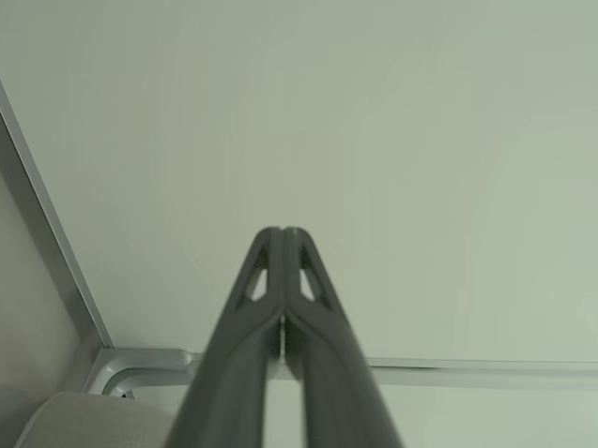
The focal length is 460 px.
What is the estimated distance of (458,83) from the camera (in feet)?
1.834

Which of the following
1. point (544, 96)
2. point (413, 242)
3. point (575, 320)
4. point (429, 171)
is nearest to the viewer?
point (544, 96)

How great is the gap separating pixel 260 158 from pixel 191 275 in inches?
10.45

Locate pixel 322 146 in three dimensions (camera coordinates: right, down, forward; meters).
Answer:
(0.033, -0.107, 0.624)

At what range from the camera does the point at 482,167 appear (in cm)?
62.7

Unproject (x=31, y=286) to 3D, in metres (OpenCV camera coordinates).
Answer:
(-0.466, 0.109, 0.765)

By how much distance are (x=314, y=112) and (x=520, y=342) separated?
58.1 cm

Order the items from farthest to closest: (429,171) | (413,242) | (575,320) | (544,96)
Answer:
1. (575,320)
2. (413,242)
3. (429,171)
4. (544,96)

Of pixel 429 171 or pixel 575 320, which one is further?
pixel 575 320

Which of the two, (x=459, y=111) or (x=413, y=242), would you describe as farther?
(x=413, y=242)

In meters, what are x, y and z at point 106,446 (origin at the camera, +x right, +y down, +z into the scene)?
(-0.246, 0.287, 0.570)

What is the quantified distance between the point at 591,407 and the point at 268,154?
841 mm

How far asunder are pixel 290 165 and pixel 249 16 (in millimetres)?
206

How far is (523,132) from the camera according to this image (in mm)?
591

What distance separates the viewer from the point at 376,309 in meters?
0.815

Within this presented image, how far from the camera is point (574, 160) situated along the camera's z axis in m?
0.611

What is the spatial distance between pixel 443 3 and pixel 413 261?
386 millimetres

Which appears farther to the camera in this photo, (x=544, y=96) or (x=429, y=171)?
(x=429, y=171)

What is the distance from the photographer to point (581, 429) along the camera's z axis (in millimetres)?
989

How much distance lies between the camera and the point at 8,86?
580 millimetres

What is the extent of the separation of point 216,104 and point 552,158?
44.5 centimetres

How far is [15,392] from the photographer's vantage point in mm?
723

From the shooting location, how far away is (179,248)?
74.7 cm
